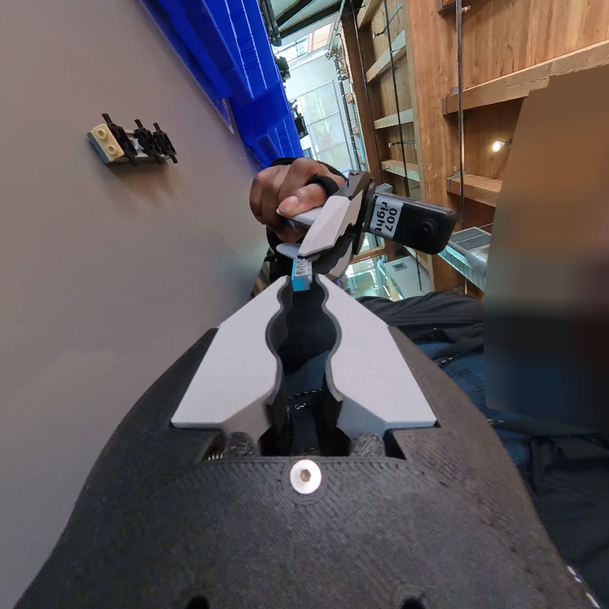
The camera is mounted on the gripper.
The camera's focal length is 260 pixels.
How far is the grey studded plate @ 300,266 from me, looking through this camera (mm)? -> 150 millimeters
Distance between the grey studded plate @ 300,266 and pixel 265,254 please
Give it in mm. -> 303 millimeters
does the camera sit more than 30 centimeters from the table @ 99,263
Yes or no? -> no
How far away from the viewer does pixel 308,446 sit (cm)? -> 27.5 centimeters
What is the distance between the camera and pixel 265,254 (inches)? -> 17.3 inches
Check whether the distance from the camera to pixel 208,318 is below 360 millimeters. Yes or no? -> yes
